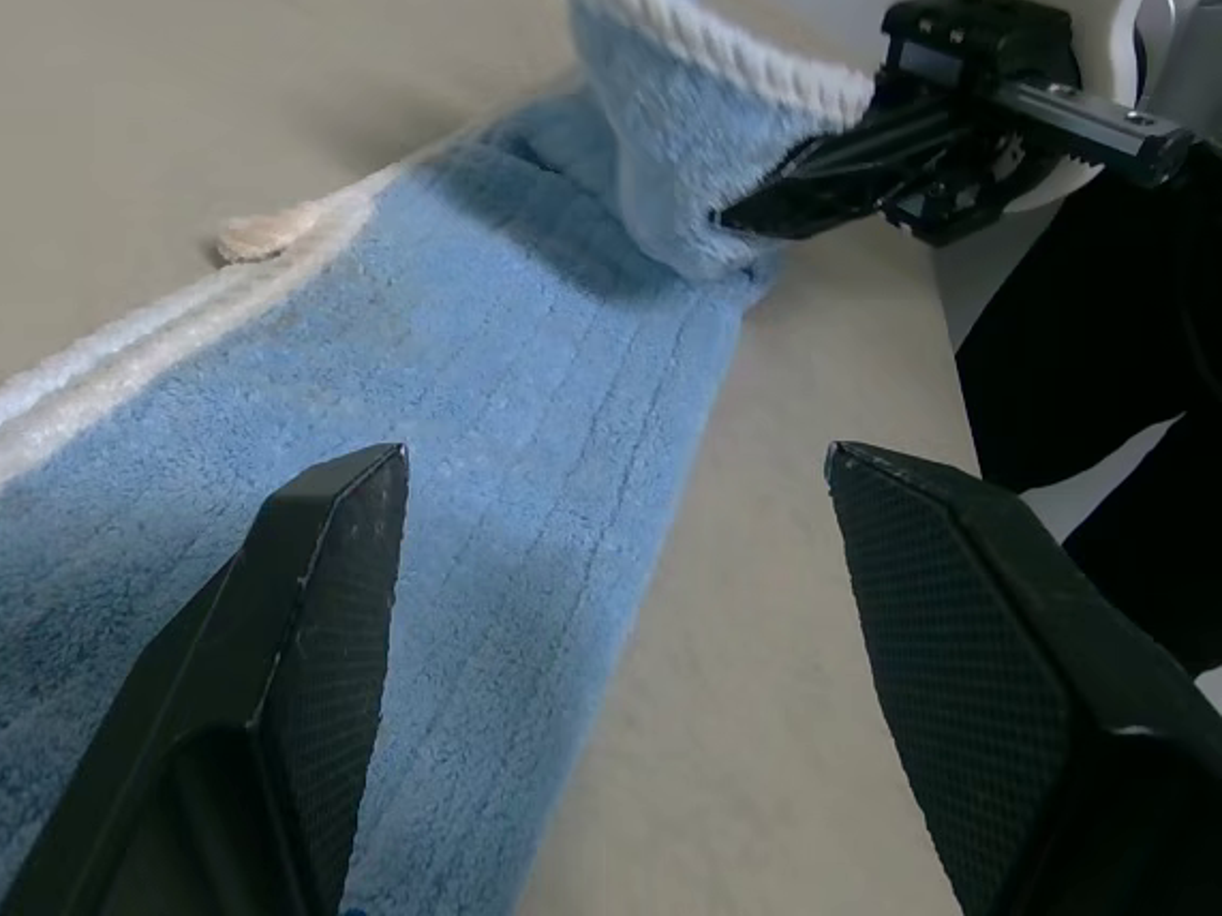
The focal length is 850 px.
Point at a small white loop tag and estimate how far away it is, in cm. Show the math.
Pixel: (272, 232)
Endpoints: (215, 247), (315, 223)
Span in the image = √((315 − 215)² + (247 − 223)²) = 103 px
Physical span ≈ 2.4 cm
Distance = focal length × physical span ÷ span in the image = 850 × 2.4 ÷ 103 = 19.8 cm
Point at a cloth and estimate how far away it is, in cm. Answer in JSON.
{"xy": [463, 456], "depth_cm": 17.0}
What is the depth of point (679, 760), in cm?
15.6
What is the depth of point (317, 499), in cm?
7.9
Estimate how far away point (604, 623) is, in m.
0.16
